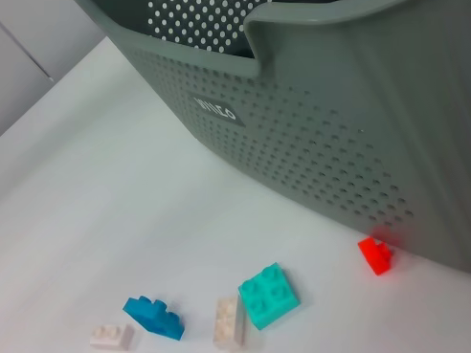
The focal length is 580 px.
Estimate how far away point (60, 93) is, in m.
0.806
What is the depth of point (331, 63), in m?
0.222
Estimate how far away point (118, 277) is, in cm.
47.5
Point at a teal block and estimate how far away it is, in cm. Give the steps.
Position in the image: (268, 296)
Edges: (246, 309), (287, 283)
Size in pixels = √((287 - 246)² + (309 - 283)²) = 49 px
True size ≈ 3.1 cm
Distance from the camera = focal length × true size / size in pixels = 580 × 3.1 / 49 = 36.7 cm
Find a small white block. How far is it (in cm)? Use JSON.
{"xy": [111, 336], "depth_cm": 43.2}
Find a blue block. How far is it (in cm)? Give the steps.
Position in the image: (153, 317)
Edges: (129, 299), (182, 334)
Size in pixels = √((182 - 129)² + (334 - 299)²) = 64 px
True size ≈ 4.3 cm
Distance from the camera = focal length × true size / size in pixels = 580 × 4.3 / 64 = 39.0 cm
